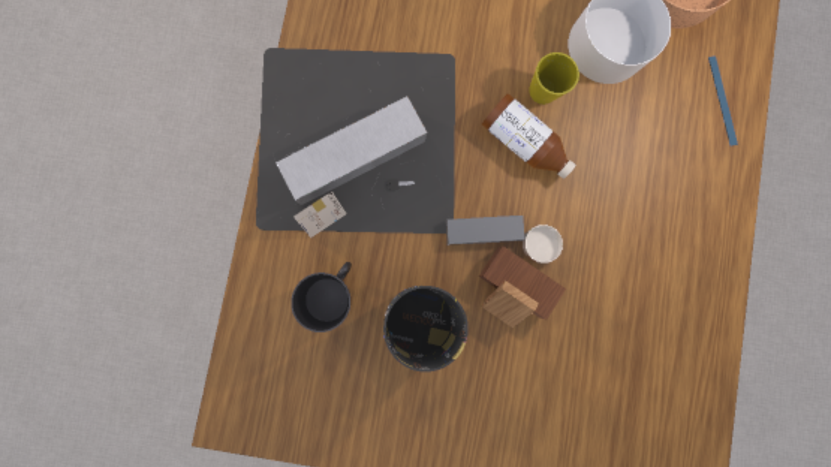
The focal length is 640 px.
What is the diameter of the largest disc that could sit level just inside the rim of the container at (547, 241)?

59 millimetres

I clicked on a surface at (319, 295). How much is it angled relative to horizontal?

0 deg

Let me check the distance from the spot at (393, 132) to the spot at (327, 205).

153 millimetres

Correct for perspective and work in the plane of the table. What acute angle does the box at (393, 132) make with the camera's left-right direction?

28 deg

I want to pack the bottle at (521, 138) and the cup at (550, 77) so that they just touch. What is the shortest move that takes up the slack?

29 millimetres

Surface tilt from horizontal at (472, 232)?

0 deg

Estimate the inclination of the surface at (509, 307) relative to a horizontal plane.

63 deg

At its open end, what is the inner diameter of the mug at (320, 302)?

80 millimetres

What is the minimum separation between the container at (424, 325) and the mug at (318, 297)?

52 millimetres

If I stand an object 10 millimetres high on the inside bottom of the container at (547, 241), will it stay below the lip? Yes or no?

yes

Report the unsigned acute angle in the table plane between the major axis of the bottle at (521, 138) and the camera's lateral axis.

40 deg

